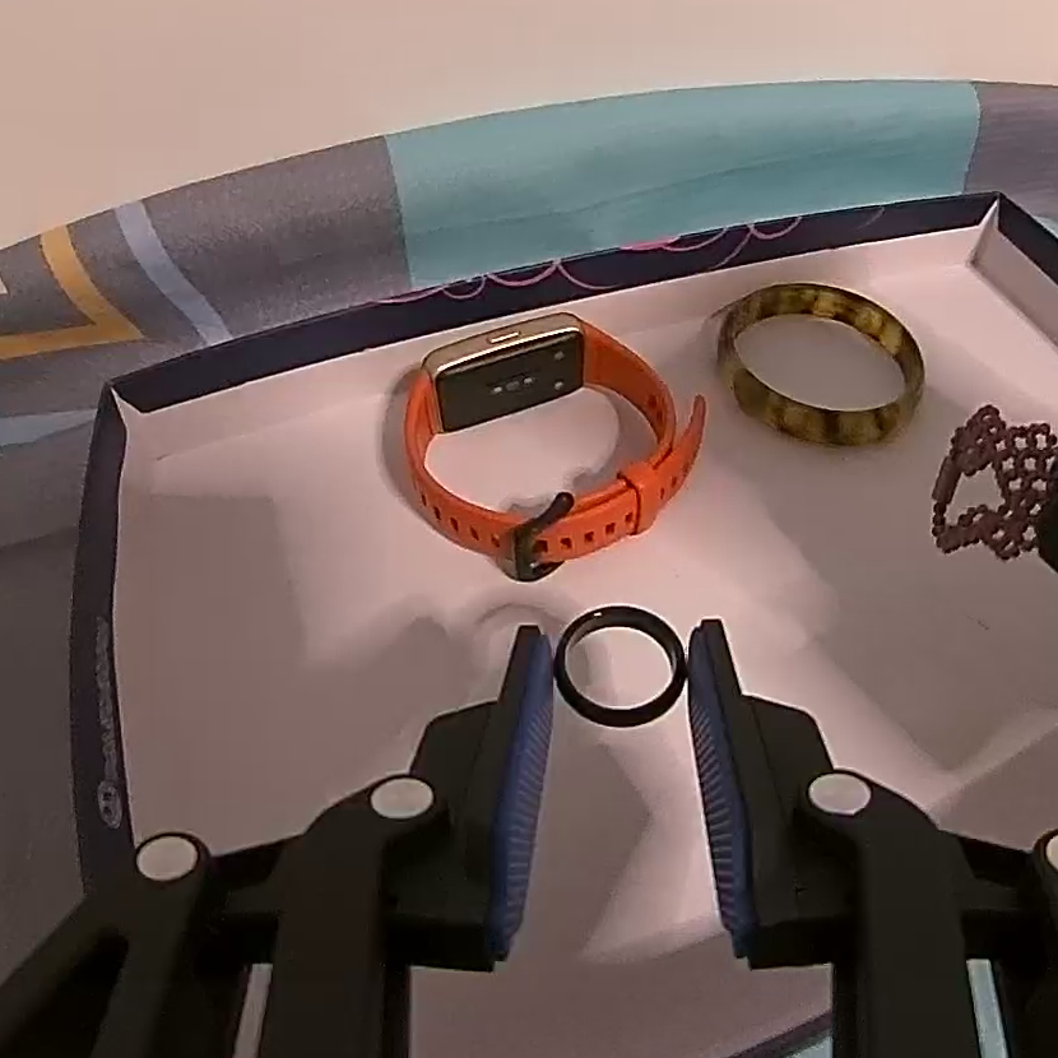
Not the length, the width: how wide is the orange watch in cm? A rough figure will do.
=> I'd say 7 centimetres.
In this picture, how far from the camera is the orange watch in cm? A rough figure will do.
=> Roughly 20 centimetres.
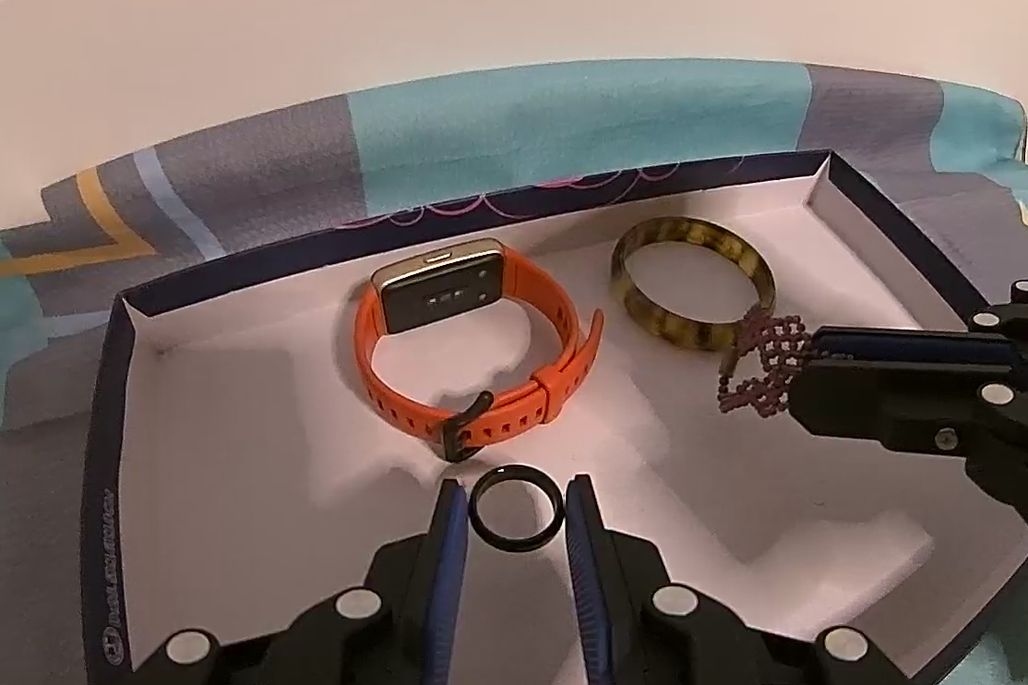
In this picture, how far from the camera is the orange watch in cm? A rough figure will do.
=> Roughly 17 centimetres.
